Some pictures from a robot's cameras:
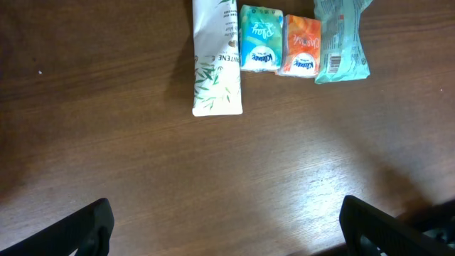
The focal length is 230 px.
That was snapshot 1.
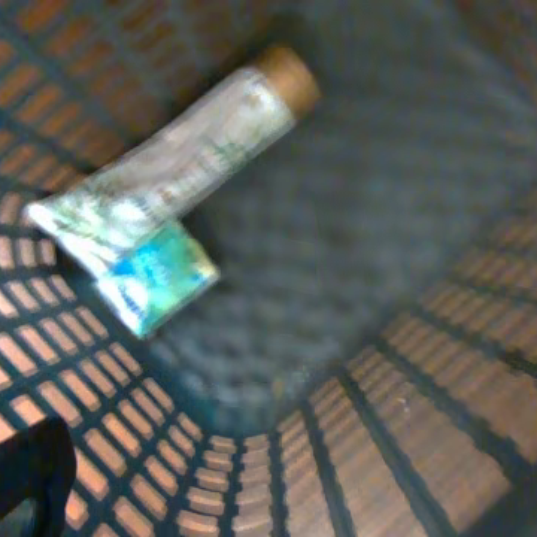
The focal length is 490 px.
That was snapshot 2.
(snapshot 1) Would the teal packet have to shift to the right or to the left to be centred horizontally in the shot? left
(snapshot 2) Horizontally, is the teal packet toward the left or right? left
